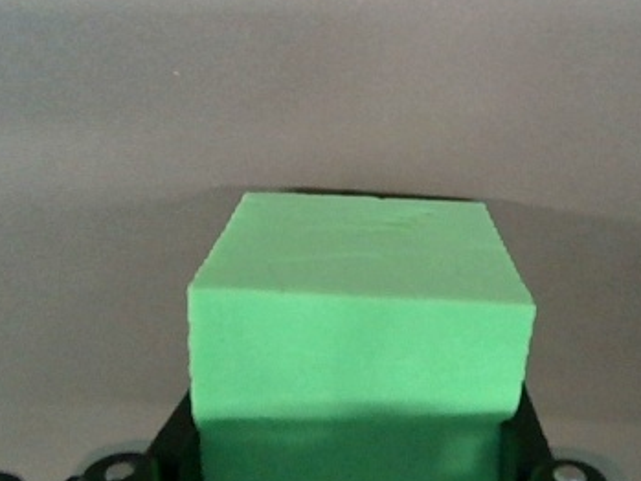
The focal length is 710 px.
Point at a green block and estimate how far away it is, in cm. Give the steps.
Position in the image: (360, 325)
Edge pixels: (191, 385), (518, 394)
Apparent size = sqrt((518 - 191)**2 + (394 - 385)**2) = 327 px
Physical size ~ 5.7 cm
Distance from the camera = focal length * physical size / apparent size = 710 * 5.7 / 327 = 12.4 cm
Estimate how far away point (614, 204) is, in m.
0.18
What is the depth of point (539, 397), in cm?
20.3
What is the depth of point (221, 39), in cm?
17.4
